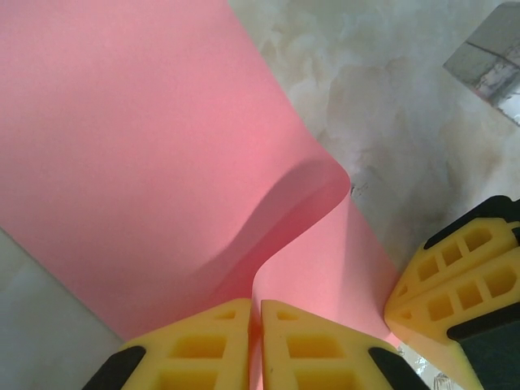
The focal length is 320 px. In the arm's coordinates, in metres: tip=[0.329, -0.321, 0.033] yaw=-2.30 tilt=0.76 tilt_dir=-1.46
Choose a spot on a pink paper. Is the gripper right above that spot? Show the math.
Pink paper: pixel (163, 170)
Where the gripper would land: (232, 303)
Offset right in the picture: about -0.024 m
Offset up in the picture: about 0.043 m
Picture right, in the arm's axes = (cos(yaw), sin(yaw)) = (cos(-2.30), sin(-2.30)) = (-0.666, -0.746)
Picture up, in the arm's axes = (-sin(yaw), cos(yaw)) = (0.746, -0.666)
Move = offset right * picture right + offset up * picture up = -0.024 * (-0.666, -0.746) + 0.043 * (0.746, -0.666) = (0.048, -0.011) m
Target = tip + move = (0.329, -0.321) + (0.048, -0.011) = (0.377, -0.332) m
Length of the move = sqrt(0.048^2 + (-0.011)^2) = 0.049 m
Lined up (within 0.02 m)? 0.049 >= 0.02, so no
